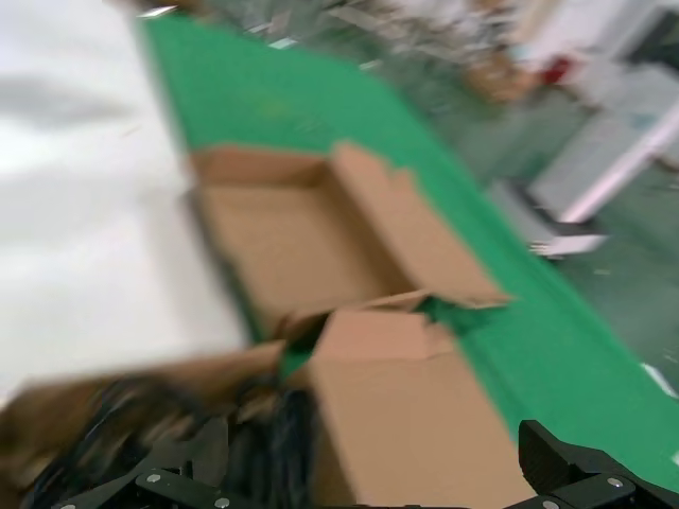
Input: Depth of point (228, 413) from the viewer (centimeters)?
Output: The camera is 32.7 centimeters from point (228, 413).
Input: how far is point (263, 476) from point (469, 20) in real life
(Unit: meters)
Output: 5.553 meters
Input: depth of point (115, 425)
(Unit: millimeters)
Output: The depth is 280 millimeters.
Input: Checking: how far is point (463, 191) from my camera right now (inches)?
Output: It's about 33.0 inches away.
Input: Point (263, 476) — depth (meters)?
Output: 0.273 meters from the camera.
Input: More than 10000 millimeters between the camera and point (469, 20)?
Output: nope
